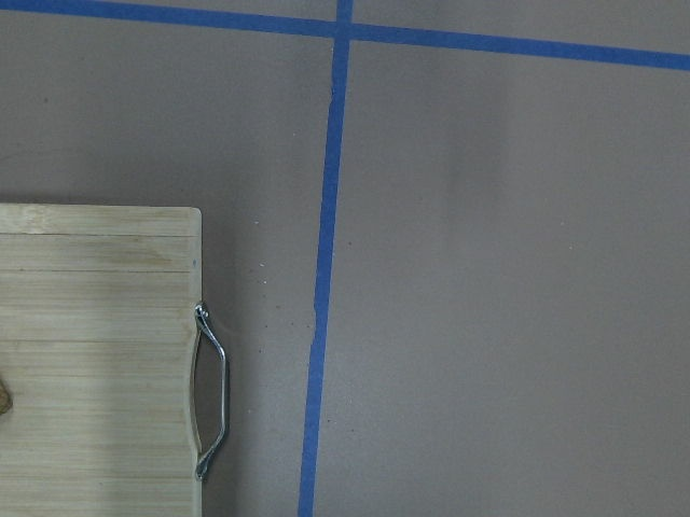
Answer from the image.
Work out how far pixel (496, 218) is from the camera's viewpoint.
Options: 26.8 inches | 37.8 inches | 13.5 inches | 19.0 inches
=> 13.5 inches
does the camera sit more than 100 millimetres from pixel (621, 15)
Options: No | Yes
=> Yes
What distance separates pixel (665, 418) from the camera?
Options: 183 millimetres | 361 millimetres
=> 361 millimetres
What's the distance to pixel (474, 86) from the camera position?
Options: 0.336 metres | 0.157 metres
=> 0.336 metres
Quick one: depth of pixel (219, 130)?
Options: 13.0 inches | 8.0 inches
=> 13.0 inches
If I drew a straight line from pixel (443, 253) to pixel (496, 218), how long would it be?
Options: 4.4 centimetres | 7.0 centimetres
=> 4.4 centimetres
